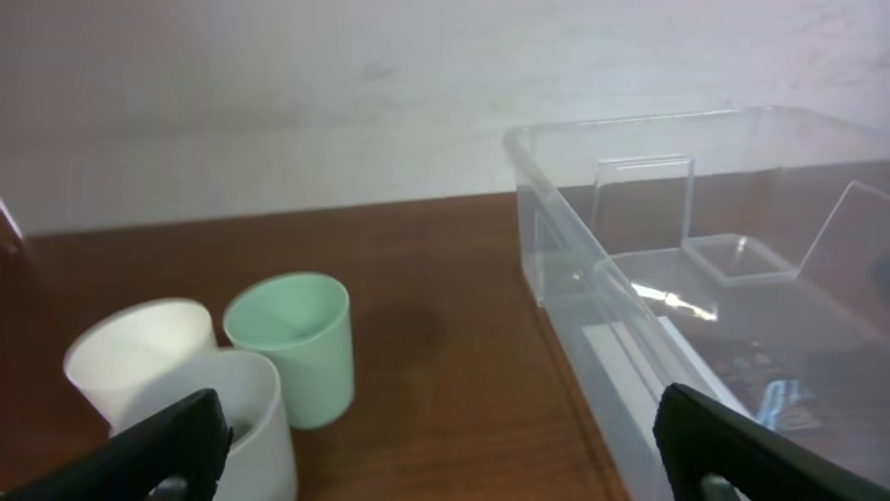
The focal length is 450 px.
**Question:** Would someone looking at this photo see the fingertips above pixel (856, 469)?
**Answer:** Yes.

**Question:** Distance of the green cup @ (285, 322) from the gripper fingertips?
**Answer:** The green cup @ (285, 322) lies roughly 25.8 centimeters from the fingertips.

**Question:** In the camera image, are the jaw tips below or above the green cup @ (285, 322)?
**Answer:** The jaw tips appear below the green cup @ (285, 322) in the camera image.

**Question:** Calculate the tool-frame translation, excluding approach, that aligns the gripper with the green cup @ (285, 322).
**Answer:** The in-plane displacement from the gripper axis to the green cup @ (285, 322) amounts to 11.6 centimeters left and 11.6 centimeters down.

